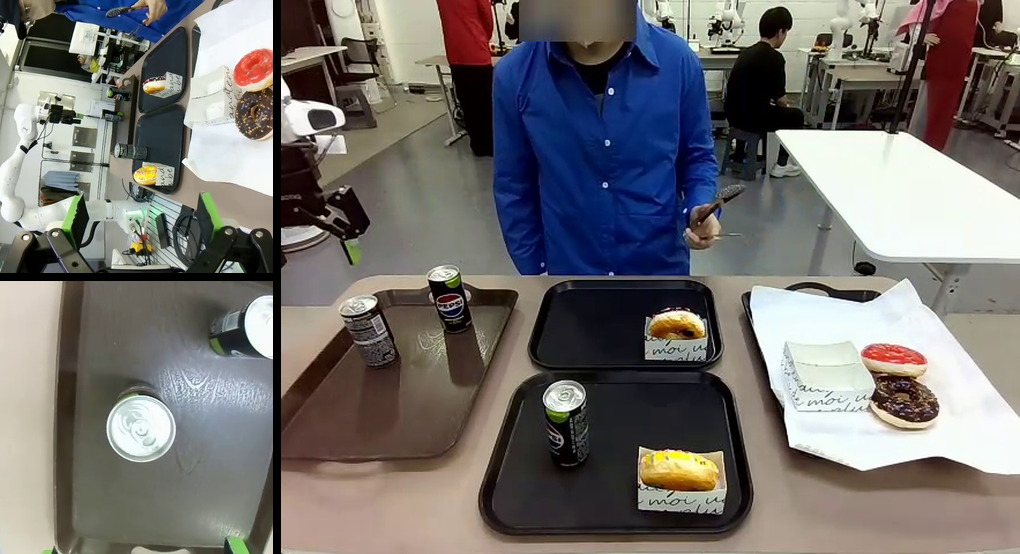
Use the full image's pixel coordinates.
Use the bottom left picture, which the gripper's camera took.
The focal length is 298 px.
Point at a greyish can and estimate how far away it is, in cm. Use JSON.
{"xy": [140, 428], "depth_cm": 22.5}
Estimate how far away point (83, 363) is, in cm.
32.2
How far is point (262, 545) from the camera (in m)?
0.378
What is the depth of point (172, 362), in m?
0.319
